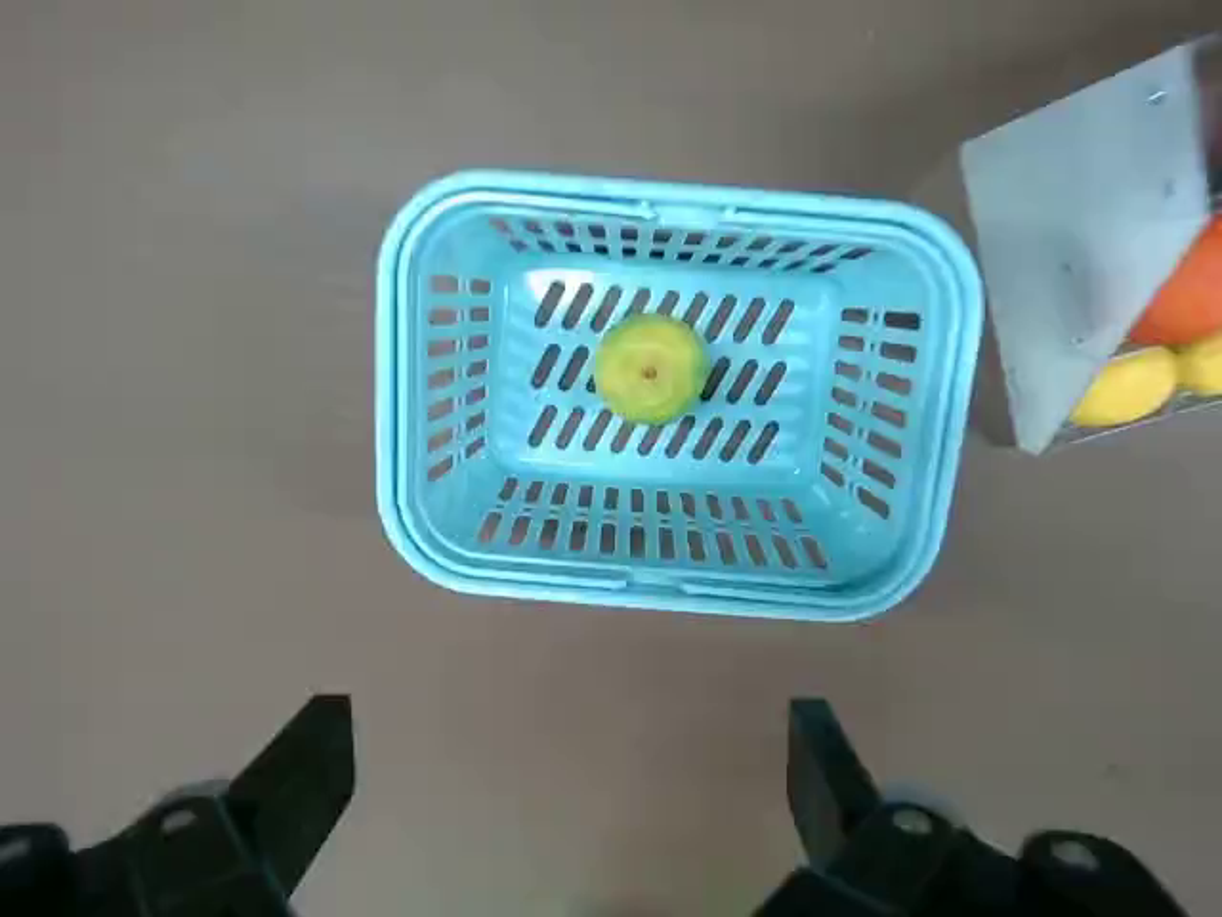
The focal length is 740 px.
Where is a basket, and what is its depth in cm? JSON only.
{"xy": [667, 591], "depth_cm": 43.3}
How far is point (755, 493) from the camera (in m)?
0.578
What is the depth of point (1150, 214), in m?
0.370
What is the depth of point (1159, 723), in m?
0.639
